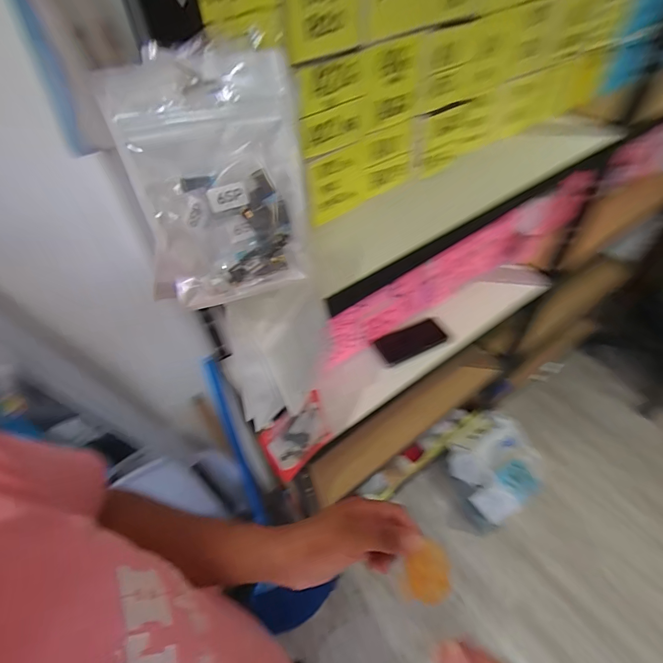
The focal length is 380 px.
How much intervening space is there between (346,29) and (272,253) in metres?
0.290

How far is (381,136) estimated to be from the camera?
51.3 cm

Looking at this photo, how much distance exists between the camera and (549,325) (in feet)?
4.230

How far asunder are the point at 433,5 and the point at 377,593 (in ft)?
4.698

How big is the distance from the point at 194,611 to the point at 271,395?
0.186 m

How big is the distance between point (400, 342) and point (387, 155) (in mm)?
427

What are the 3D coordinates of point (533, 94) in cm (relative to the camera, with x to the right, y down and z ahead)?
(34.9, -40.9, 65.4)

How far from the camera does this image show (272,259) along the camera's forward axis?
285mm

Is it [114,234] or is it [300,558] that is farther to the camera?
[114,234]

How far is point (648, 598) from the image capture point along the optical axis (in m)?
1.262

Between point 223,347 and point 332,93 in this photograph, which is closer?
point 332,93

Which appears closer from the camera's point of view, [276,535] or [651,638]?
[276,535]

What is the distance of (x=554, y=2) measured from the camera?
547mm

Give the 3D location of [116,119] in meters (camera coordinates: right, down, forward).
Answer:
(-0.114, -0.113, 0.201)

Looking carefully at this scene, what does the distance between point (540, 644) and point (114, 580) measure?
1.557 m

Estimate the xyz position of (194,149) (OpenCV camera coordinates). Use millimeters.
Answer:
(-82, -110, 228)

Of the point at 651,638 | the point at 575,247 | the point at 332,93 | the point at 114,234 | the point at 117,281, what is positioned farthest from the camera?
the point at 651,638

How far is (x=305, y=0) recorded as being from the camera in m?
0.355

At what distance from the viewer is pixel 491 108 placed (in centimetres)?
60.8

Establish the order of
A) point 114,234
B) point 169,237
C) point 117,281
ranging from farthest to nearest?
point 117,281
point 114,234
point 169,237

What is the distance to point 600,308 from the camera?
1.605 meters

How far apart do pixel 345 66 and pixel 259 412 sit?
1.284 ft

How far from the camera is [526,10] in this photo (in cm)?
52.8
